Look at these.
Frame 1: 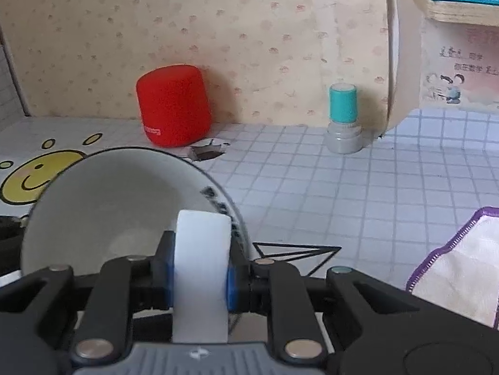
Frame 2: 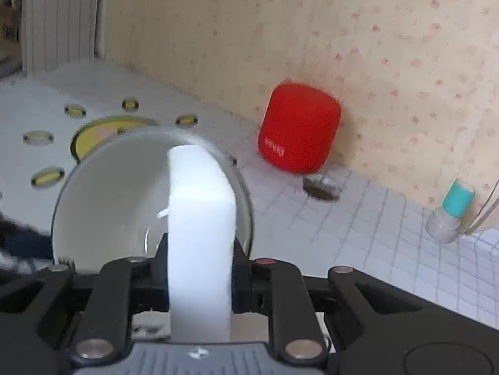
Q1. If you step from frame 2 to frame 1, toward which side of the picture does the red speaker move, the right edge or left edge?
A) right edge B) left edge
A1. B)

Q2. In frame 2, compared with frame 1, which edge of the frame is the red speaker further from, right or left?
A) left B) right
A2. A)

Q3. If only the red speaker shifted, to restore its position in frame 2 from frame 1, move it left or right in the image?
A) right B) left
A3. A)

